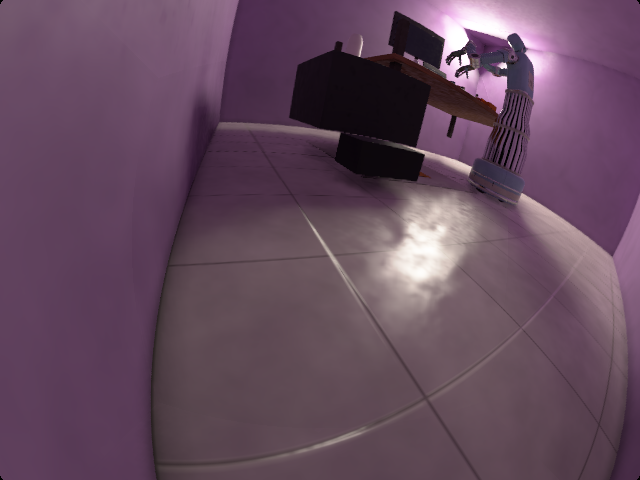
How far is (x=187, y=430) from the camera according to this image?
15.2cm

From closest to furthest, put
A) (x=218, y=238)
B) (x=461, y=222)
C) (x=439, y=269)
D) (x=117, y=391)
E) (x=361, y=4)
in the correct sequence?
(x=117, y=391), (x=218, y=238), (x=439, y=269), (x=461, y=222), (x=361, y=4)

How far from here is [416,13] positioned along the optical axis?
7.194 feet

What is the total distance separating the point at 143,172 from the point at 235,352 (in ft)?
0.791

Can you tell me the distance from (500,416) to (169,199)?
2.032ft

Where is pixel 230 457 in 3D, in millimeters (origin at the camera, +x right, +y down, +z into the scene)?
(-81, 196, 142)

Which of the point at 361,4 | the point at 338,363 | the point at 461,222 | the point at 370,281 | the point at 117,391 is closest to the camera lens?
the point at 117,391

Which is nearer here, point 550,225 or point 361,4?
point 550,225

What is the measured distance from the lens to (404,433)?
0.606 feet

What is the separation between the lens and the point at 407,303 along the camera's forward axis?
370mm

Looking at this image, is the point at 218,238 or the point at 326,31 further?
the point at 326,31

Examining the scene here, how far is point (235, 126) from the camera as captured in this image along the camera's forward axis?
6.847ft

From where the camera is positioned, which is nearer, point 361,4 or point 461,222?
point 461,222

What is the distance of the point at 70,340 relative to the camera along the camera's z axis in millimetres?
74

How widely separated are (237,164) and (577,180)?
4105 mm

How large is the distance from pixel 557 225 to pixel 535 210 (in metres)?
0.301

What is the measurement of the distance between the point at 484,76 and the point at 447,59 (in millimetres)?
2950

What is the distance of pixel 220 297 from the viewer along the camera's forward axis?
1.028ft

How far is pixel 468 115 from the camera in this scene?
229.6cm

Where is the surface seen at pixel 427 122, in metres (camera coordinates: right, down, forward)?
(1.755, -1.918, 3.320)

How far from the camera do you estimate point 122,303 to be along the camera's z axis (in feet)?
0.521

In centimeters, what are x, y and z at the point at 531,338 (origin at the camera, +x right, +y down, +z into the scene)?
(41.6, 19.4, 31.2)

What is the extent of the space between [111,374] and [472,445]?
36.1 centimetres
